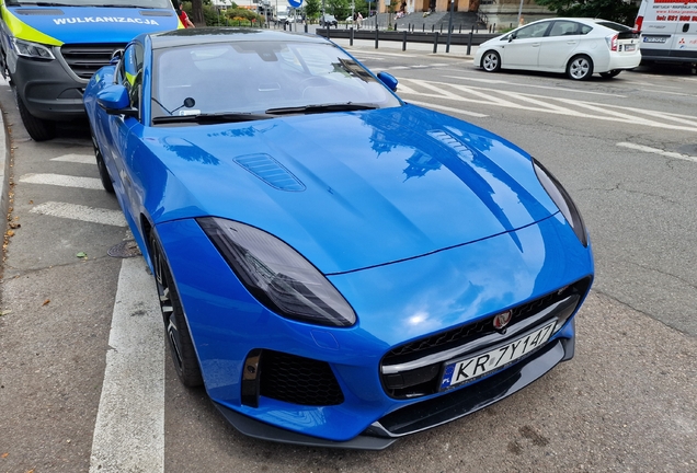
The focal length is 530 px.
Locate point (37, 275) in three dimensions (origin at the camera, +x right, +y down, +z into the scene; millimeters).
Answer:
(-1956, 245, 3312)

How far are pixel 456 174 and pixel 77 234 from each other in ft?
9.72

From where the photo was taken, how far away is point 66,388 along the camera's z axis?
2285mm

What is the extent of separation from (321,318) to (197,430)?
0.82m

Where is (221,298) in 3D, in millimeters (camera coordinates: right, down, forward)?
(-418, 205, 1739)

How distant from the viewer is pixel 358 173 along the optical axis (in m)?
2.20

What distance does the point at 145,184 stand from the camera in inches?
93.0

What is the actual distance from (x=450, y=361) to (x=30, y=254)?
317 centimetres

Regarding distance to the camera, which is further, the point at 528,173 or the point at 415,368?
the point at 528,173

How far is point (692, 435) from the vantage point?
2.02 metres

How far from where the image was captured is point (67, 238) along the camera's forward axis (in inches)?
151

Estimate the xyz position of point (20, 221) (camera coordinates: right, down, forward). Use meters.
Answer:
(-2.60, -0.12, 4.16)

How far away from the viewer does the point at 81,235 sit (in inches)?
152

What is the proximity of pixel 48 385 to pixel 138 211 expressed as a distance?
2.82 ft

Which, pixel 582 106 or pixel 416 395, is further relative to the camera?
pixel 582 106

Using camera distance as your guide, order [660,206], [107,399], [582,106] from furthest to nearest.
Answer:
[582,106]
[660,206]
[107,399]

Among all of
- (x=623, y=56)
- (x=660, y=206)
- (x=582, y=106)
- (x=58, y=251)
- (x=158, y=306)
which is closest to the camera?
(x=158, y=306)

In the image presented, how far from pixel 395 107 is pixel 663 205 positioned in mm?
2712

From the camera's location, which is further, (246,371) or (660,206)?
(660,206)

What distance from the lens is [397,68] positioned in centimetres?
1472

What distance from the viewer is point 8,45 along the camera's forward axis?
6.29 metres

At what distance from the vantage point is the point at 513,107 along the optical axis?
8773 millimetres

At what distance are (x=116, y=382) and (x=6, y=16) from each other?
5.97m
